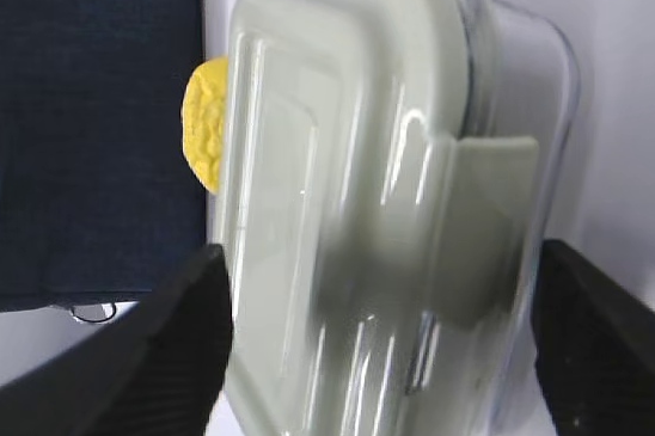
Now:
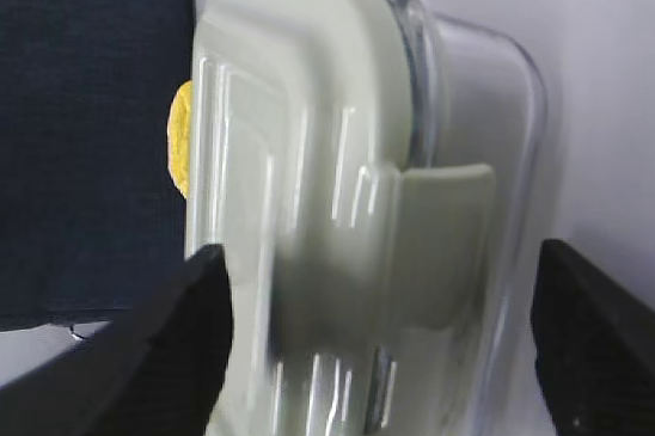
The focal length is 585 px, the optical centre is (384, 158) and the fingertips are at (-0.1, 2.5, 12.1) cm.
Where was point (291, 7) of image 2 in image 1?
out of view
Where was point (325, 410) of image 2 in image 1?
[368, 369]
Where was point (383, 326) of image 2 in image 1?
[428, 294]
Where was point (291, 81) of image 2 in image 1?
[343, 55]
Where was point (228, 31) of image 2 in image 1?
[271, 6]
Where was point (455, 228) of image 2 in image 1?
[502, 198]
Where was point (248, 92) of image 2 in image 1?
[291, 67]
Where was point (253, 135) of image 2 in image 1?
[295, 110]
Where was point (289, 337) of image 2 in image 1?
[333, 304]
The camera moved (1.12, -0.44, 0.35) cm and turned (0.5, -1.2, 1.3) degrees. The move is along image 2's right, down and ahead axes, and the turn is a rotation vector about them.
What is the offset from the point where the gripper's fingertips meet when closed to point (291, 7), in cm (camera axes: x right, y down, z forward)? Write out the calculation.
Same point in image 1: out of view, so can't triangulate
Depth ≈ 11.2 cm
Right of the camera = (x - centre x) × depth / focal length = (291 - 384) × 11.2 / 585 = -1.8 cm
Down from the camera = (y - centre y) × depth / focal length = (7 - 158) × 11.2 / 585 = -2.9 cm
From the fingertips = (right, down, depth) - fingertips = (-1.8, -2.9, 11.2) - (-0.1, 2.5, 12.1) = (-1.7, -5.4, -0.9) cm
Is that point where the fingertips would close? no
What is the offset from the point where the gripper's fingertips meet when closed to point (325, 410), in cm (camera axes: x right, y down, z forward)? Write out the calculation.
Same point in image 1: (368, 369)
Lens distortion: small
Corrected for the turn = (368, 369) rotated by (-0.5, 1.2, -1.3) degrees = (385, 375)
Parallax in x = 385 - 325 = 60 px
Pixels from centre = 385 - 384 = 1 px
Depth = (focal length × move right - pixels from centre × move ahead) / parallax = (585 × 1.12 - 1 × 0.35) / 60 = (655.2 - 0.35) / 60 = 654.85 / 60 = 10.9 cm
Right of the camera = (x - centre x) × depth / focal length = (325 - 384) × 10.9 / 585 = -1.1 cm
Down from the camera = (y - centre y) × depth / focal length = (410 - 158) × 10.9 / 585 = 4.7 cm
From the fingertips = (right, down, depth) - fingertips = (-1.1, 4.7, 10.9) - (-0.1, 2.5, 12.1) = (-1.0, 2.2, -1.2) cm
Is that point where the fingertips would close? maybe
